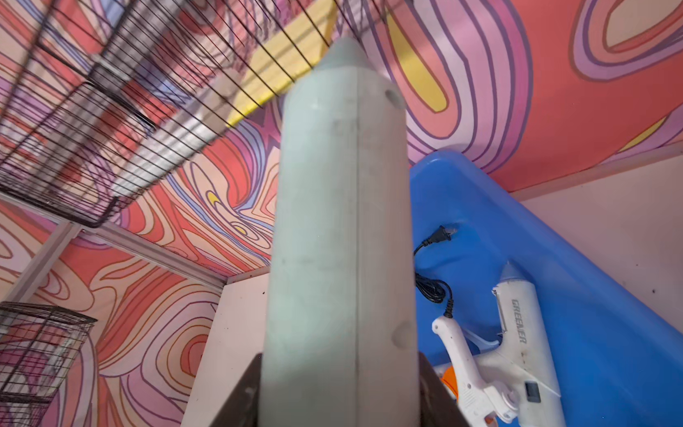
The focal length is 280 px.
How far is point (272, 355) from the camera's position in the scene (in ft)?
0.233

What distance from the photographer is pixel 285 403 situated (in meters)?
0.065

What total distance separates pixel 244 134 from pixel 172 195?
0.806ft

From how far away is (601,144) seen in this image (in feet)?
1.212

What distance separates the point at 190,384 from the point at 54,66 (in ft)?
2.293

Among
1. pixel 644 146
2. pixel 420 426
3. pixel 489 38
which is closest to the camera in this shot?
pixel 420 426

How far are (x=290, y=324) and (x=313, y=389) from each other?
0.049 feet

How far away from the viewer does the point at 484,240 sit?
1.357 ft

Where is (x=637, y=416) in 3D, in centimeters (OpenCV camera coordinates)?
(27.5, 17.6, 25.6)

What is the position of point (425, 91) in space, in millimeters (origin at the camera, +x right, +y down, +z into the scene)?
(107, -146, 353)

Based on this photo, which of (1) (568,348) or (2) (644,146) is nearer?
(1) (568,348)

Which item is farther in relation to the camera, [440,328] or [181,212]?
[181,212]

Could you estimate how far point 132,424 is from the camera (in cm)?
61.3

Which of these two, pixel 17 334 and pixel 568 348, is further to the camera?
pixel 17 334

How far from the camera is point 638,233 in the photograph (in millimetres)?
318

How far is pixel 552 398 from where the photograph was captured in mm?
268

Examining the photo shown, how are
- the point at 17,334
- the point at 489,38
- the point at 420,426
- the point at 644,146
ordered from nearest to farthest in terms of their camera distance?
the point at 420,426, the point at 489,38, the point at 644,146, the point at 17,334

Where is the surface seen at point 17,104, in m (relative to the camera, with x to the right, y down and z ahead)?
(-0.501, -0.158, 0.427)

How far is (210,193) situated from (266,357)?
54.4 cm

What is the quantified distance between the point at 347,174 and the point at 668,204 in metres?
0.443

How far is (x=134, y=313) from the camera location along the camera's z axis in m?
0.672

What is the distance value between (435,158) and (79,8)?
47.0cm

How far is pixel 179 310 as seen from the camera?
0.756 meters
